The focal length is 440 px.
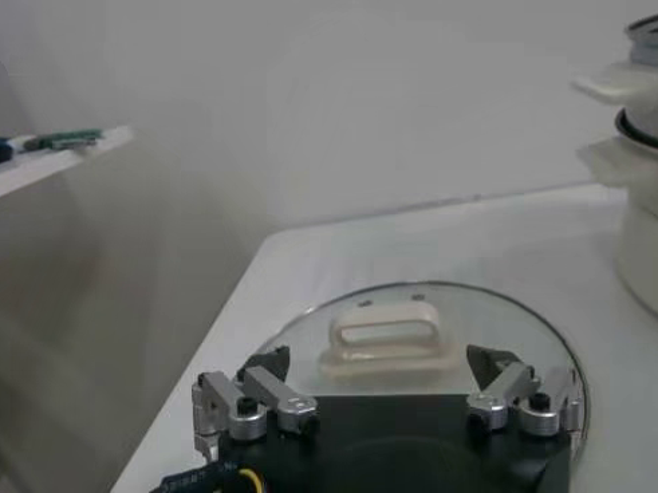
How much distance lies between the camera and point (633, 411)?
0.277 m

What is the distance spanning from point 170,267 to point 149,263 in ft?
0.125

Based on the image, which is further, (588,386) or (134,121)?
(134,121)

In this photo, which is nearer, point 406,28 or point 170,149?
point 406,28

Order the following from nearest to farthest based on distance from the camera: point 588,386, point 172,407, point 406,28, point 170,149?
point 588,386
point 172,407
point 406,28
point 170,149

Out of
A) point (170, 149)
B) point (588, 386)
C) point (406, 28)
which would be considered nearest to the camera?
point (588, 386)

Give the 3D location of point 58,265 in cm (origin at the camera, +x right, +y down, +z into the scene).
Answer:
(-47.6, 3.5, 80.2)

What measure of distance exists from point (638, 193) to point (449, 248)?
23.6cm

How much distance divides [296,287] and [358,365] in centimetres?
20.3

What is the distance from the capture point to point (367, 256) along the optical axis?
560 millimetres

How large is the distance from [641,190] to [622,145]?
1.91 inches

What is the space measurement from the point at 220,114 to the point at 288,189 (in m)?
0.143

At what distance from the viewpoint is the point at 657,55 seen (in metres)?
0.271

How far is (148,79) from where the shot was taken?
0.632 meters

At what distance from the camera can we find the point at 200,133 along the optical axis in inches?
25.89

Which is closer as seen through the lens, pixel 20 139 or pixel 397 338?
pixel 397 338

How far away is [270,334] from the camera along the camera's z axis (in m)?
0.458

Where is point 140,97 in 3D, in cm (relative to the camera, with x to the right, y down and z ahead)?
(-26.8, -21.3, 64.5)

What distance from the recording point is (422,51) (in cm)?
56.2

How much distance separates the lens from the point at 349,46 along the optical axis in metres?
0.573

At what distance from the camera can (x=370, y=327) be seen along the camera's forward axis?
0.350 metres

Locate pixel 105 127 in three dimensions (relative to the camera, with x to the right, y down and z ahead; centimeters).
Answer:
(-33.1, -17.6, 67.4)

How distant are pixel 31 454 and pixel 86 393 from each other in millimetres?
301
